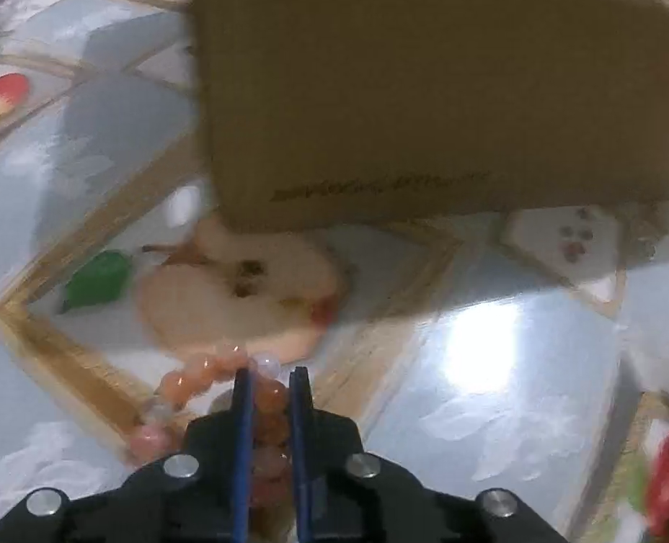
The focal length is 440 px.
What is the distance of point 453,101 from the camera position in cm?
12.1

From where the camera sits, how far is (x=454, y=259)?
165 millimetres

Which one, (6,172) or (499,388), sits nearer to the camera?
(499,388)

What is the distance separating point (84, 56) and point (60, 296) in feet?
0.559

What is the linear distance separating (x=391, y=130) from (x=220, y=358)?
87 mm

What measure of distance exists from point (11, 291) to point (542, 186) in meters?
0.216

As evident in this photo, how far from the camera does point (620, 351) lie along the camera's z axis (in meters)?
0.152

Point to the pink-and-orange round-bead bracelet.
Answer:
(197, 382)

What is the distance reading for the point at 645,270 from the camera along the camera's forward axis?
0.178 meters

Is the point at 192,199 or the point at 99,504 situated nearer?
the point at 99,504

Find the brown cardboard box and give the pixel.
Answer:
[414, 68]

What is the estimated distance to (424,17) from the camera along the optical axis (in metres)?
0.094

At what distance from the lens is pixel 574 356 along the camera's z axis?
149 millimetres

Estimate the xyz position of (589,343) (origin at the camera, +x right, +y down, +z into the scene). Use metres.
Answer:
(0.102, 0.027, 0.153)

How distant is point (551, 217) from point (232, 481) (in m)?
0.174

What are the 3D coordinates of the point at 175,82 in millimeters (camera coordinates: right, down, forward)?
(-80, -99, 204)

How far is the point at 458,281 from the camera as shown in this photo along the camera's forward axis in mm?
160

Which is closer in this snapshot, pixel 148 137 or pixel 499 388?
pixel 499 388

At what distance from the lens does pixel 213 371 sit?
0.130 metres

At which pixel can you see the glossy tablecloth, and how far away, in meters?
(471,364), 0.143 meters
